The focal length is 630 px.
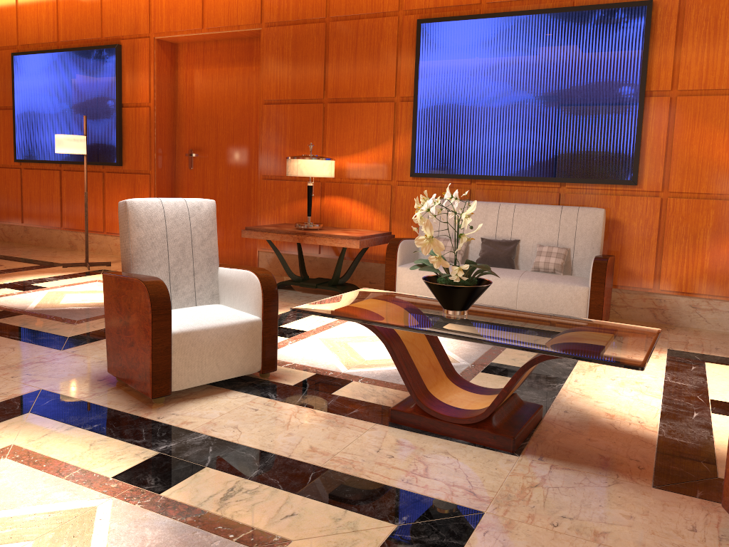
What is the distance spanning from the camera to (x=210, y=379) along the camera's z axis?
3194 millimetres

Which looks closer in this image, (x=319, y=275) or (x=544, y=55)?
(x=544, y=55)

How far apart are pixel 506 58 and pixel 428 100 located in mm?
792

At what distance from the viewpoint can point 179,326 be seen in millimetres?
3088

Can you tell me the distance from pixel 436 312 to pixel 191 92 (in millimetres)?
5695

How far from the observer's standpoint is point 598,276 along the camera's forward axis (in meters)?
4.66

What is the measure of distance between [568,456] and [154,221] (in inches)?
92.0

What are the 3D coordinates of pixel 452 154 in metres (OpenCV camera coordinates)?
(0.81, -0.86, 5.81)

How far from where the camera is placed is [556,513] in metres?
2.18

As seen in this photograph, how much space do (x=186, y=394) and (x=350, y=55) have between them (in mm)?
4117

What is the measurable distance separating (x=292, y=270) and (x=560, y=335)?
14.7 ft

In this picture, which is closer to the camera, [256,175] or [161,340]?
[161,340]

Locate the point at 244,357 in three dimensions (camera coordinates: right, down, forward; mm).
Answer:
(-631, 576, 3318)

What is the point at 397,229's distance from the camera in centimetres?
618

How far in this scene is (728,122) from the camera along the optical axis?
191 inches

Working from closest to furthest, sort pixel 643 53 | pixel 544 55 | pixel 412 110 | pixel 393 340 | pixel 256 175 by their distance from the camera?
pixel 393 340
pixel 643 53
pixel 544 55
pixel 412 110
pixel 256 175

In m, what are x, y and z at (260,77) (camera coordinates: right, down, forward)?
(-1.13, -1.85, 6.81)

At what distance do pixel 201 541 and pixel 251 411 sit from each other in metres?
1.07

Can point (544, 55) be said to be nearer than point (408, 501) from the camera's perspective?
No

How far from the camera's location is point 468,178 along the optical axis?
5754 mm

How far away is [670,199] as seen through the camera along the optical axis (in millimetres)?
5074

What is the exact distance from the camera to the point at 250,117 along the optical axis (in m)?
7.30

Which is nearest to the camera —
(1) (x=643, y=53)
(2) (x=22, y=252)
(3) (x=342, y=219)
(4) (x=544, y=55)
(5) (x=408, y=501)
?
(5) (x=408, y=501)
